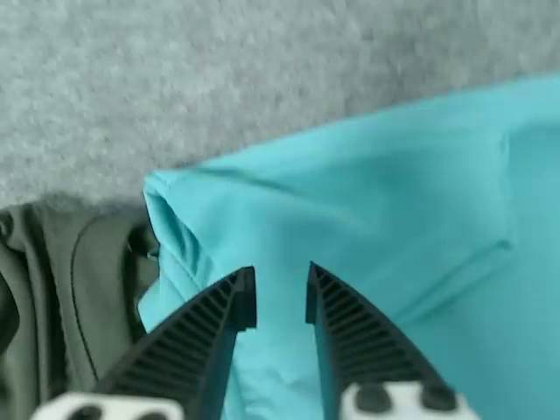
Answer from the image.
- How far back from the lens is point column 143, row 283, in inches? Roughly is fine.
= 7
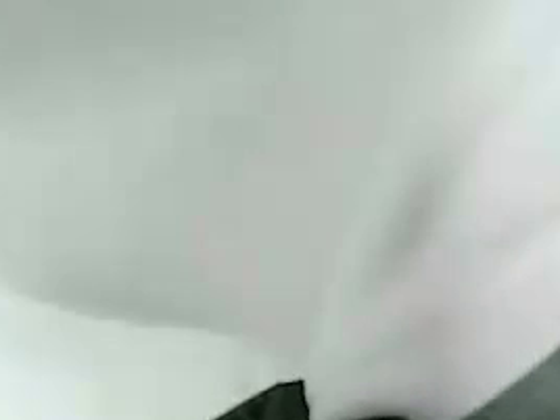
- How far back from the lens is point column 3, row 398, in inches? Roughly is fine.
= 7
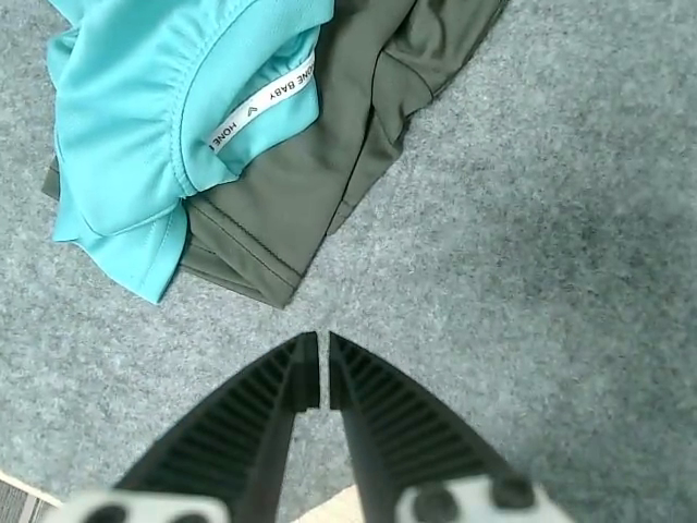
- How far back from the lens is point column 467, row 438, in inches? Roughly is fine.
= 3
